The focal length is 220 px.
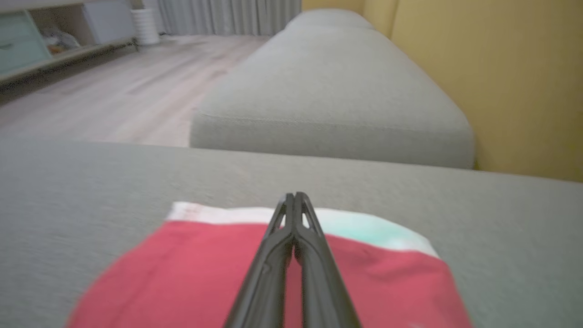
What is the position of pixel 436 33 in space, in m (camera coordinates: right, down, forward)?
(0.436, -0.449, 0.660)

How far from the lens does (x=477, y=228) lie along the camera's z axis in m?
0.168

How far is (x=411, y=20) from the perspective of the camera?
34.10 inches

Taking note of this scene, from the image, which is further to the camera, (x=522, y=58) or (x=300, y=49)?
(x=300, y=49)

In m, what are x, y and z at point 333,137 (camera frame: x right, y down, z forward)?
(0.073, -0.079, 0.398)

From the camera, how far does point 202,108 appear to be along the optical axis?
0.441 m

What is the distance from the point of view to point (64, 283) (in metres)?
0.129

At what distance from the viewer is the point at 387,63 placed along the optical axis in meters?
0.599

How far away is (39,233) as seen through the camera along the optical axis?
15.8 cm

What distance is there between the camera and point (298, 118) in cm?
40.4

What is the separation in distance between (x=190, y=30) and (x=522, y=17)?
368.8 centimetres

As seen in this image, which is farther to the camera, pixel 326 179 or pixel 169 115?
pixel 169 115

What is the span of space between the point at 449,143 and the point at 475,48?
26.6 centimetres

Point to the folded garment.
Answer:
(182, 273)

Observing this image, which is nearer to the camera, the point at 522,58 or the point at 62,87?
the point at 522,58

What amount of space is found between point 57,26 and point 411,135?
2946 millimetres

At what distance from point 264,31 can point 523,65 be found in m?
3.264

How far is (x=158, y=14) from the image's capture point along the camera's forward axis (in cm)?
290.7
